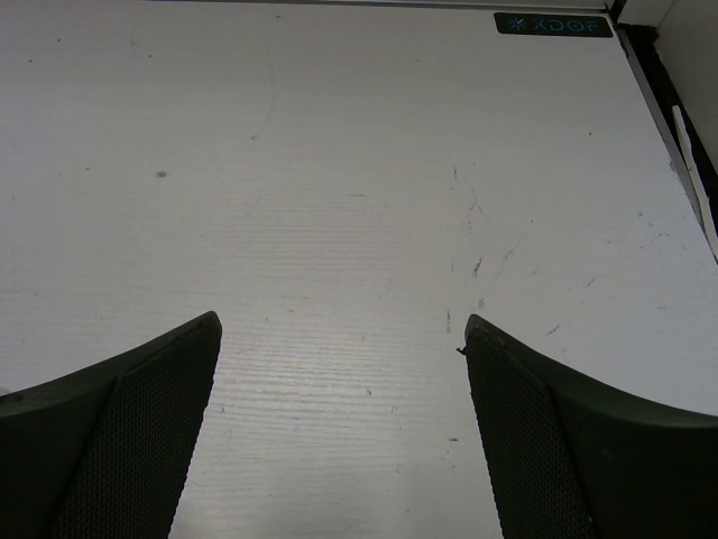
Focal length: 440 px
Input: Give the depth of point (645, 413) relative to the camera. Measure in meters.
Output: about 0.068 m
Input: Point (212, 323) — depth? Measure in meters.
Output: about 0.144 m
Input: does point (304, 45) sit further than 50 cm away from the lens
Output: no
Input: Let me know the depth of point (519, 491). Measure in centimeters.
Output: about 9.6 cm
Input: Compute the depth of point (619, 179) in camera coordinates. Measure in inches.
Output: about 13.1 in
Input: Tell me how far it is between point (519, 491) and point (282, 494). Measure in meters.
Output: about 0.161 m
